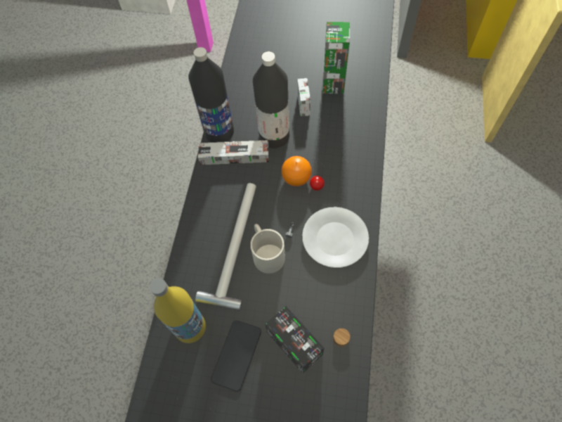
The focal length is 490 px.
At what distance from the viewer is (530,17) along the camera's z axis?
2.010 metres

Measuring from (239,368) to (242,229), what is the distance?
1.131 ft

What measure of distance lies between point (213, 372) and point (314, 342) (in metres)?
0.245

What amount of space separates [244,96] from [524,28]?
1.329 meters

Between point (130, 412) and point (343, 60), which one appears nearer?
point (130, 412)

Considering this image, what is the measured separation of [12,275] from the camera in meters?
2.207

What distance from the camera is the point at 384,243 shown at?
2.215 meters

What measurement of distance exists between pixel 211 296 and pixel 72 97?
76.58 inches

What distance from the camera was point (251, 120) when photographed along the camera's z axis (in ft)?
4.797

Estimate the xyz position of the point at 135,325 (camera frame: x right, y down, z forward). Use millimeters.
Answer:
(-614, 481, 2083)

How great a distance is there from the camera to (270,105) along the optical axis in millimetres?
1246

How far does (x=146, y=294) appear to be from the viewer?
84.43 inches

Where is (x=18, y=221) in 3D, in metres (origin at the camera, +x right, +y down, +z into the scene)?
(-1.237, 0.051, 2.331)

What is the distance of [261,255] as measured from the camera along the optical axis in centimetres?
125.8

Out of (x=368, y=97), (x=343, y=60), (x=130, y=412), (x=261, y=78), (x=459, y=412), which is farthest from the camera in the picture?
(x=459, y=412)

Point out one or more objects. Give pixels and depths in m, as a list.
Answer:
- bottle (272,102): 1.236 m
- ball (317,183): 1.312 m
- box (294,339): 1.089 m
- mug (268,249): 1.266 m

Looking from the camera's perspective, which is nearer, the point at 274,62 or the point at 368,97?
the point at 274,62

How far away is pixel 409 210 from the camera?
2.287m
